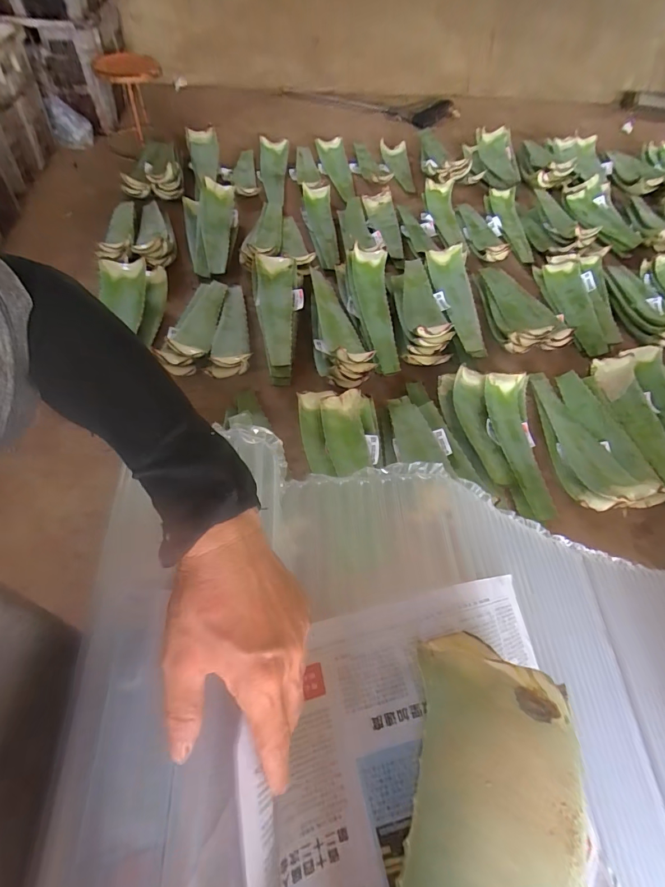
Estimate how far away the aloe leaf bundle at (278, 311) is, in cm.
113.2
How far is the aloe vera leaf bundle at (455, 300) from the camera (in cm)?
124.8
